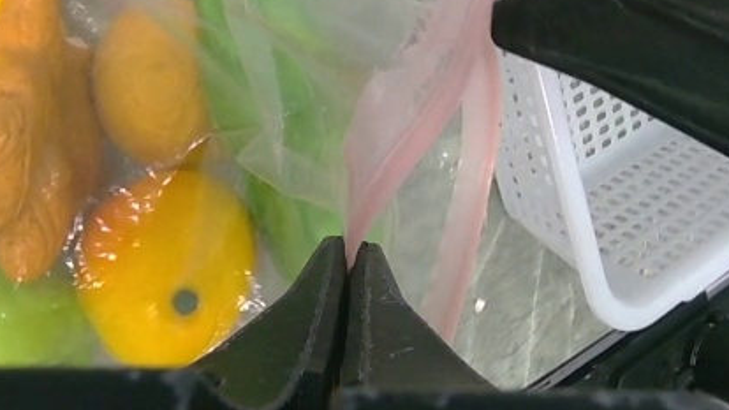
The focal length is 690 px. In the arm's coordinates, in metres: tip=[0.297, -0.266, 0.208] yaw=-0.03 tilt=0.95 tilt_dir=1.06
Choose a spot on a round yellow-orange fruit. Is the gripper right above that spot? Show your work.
Round yellow-orange fruit: pixel (145, 69)
Where the gripper would land: (217, 209)
Gap right in the image ~ -0.017 m
Gap up in the image ~ 0.046 m
Image right, in the arm's axes = (cos(yaw), sin(yaw)) = (cos(-0.03), sin(-0.03)) = (1.000, -0.030)
Image up, in the arm's axes = (-sin(yaw), cos(yaw)) = (0.030, 1.000)
Move = gap right * image right + gap up * image up = -0.017 * (1.000, -0.030) + 0.046 * (0.030, 1.000) = (-0.016, 0.047) m
Goal = tip + move = (0.297, -0.266) + (-0.016, 0.047) = (0.281, -0.219) m
Length of the move = sqrt((-0.016)**2 + 0.047**2) = 0.050 m
Lined up (within 0.02 m)? 0.050 >= 0.02, so no
